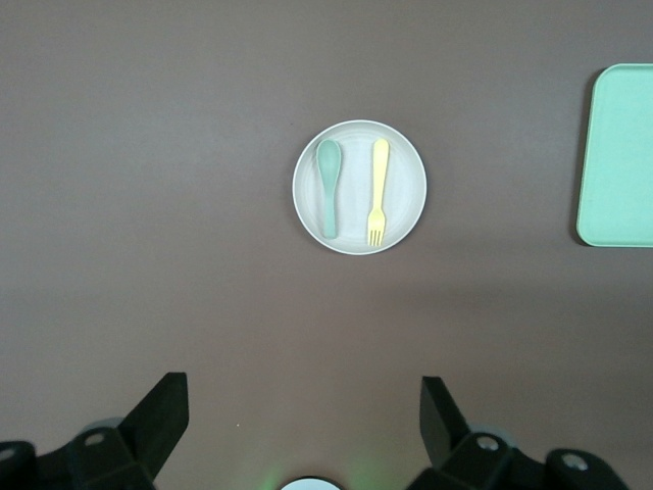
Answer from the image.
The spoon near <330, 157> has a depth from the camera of 59 cm.
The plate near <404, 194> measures 20 cm across.
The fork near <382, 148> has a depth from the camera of 59 cm.
